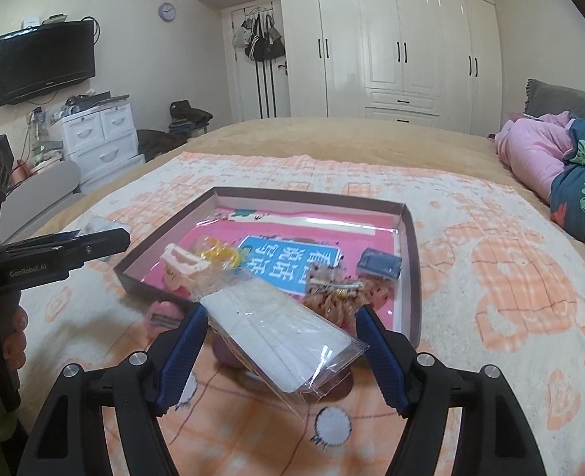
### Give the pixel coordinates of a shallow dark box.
(410, 261)

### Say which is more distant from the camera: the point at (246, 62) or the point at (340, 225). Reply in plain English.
The point at (246, 62) is further away.

